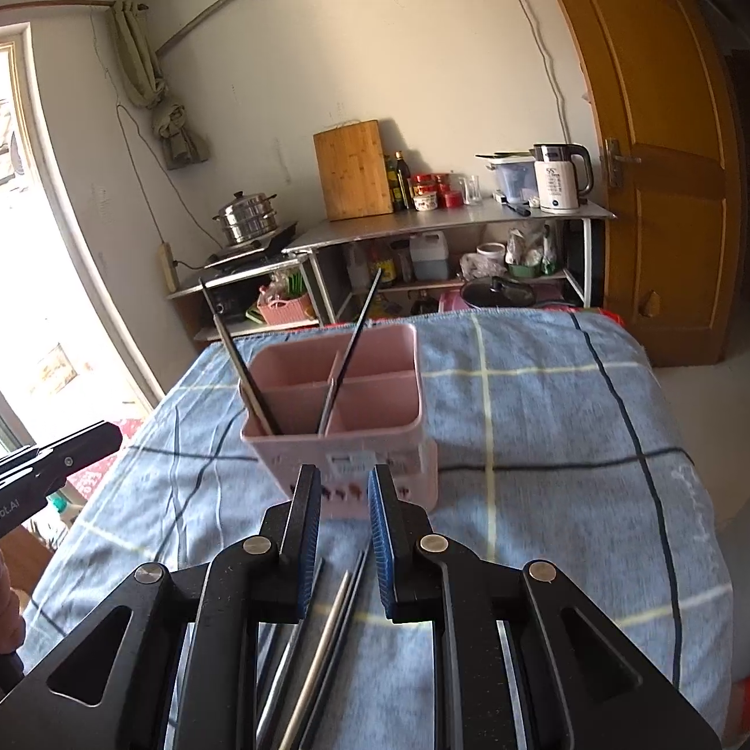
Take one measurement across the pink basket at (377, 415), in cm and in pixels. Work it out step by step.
True size ≈ 16.9 cm
Edges: (323, 336), (350, 517)
Size in pixels = √((350 - 323)² + (517 - 336)²) = 183 px
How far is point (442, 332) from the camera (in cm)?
52.0
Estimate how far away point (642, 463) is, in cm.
24.5
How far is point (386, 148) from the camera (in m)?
1.304
